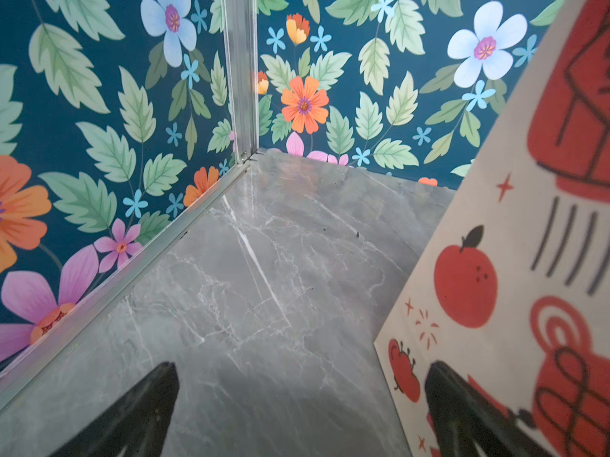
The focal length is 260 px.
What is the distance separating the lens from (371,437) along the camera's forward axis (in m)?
0.159

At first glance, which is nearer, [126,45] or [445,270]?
[445,270]

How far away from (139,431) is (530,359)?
0.124m

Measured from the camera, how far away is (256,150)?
511 millimetres

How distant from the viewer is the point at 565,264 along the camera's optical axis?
7.6 centimetres

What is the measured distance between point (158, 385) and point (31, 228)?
9.05 inches

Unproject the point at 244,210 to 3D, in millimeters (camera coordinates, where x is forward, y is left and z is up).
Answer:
(324, 78, 22)

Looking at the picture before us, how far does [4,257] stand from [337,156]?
434 millimetres

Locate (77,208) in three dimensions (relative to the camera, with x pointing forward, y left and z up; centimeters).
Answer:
(24.4, 21.9, 1.8)

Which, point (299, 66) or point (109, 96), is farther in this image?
point (299, 66)

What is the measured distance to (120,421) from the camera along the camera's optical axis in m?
0.063

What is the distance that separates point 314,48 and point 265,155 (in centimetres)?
17.3

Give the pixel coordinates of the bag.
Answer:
(548, 276)

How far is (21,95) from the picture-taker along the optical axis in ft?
0.627

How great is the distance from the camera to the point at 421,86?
38.6 centimetres

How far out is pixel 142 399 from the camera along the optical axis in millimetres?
72

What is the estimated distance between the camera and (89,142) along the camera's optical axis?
24.3cm
